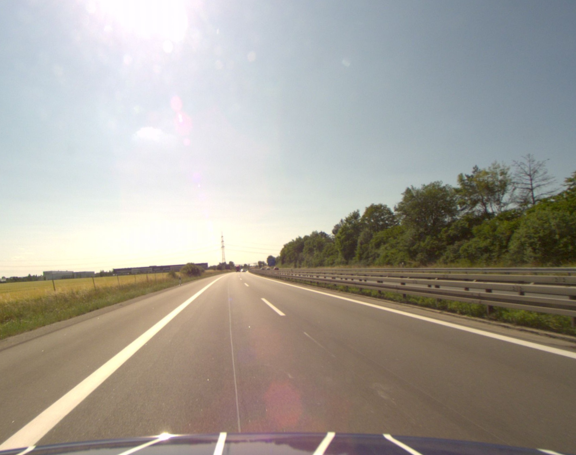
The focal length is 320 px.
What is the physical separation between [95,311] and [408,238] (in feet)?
145

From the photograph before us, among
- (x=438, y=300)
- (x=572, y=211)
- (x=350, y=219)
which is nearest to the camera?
(x=438, y=300)

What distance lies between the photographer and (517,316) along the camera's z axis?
804 cm

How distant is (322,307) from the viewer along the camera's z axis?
13025 mm

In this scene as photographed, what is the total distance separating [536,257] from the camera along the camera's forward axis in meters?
29.4

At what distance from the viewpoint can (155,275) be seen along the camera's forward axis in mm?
35259

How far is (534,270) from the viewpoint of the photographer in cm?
2417

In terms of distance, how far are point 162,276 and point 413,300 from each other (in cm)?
3541

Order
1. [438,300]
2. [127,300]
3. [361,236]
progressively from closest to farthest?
[438,300]
[127,300]
[361,236]

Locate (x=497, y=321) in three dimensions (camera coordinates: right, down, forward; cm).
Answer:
(505, 243, 891)

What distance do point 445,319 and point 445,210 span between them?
138 ft

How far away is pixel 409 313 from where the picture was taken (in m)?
11.6

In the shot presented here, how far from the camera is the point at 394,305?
43.6 feet

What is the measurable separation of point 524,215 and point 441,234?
8384mm

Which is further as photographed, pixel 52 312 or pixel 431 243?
pixel 431 243

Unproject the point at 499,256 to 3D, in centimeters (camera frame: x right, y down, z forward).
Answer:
(1880, 308, 3392)

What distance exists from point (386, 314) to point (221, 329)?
5749 millimetres

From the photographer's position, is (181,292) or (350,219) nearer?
(181,292)

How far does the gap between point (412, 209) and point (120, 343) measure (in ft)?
152

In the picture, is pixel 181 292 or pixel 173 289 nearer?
pixel 181 292

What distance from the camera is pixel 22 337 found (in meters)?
7.29

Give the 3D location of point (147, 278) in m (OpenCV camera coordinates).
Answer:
(-15.69, 5.59, 32.70)

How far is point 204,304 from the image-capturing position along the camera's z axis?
14167mm
